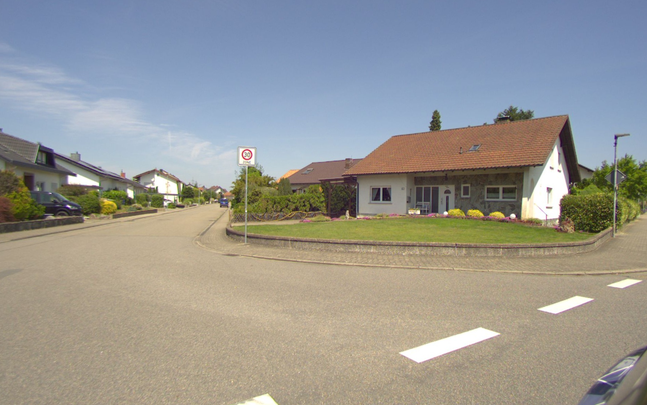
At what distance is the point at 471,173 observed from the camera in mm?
25107

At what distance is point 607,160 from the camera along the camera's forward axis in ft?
135

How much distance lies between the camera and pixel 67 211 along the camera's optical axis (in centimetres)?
2390

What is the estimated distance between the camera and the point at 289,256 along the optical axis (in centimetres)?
991

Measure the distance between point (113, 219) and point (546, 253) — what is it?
92.5ft

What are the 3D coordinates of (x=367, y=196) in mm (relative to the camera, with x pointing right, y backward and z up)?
(3575, -29467, 445)

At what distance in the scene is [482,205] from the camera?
970 inches

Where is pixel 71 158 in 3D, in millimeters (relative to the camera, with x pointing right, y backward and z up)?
(-39428, -56143, 6695)

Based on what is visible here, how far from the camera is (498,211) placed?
2190 centimetres

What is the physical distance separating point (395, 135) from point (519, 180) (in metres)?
14.3

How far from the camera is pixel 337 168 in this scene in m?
48.3

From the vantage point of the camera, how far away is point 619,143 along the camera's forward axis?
55.9ft

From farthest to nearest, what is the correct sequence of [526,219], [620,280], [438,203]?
[438,203]
[526,219]
[620,280]

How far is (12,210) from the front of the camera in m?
17.8

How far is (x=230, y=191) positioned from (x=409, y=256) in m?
41.2

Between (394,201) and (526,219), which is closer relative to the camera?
(526,219)

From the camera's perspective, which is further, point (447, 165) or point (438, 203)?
point (438, 203)

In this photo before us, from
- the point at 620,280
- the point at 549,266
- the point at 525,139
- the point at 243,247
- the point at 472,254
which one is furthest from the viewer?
the point at 525,139

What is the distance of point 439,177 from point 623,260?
55.1 feet

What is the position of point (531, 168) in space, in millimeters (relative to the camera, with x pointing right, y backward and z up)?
(12244, -21401, 1952)

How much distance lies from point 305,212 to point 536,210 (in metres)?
17.0

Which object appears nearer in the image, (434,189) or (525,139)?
(525,139)

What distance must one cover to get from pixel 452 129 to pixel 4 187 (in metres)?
30.7
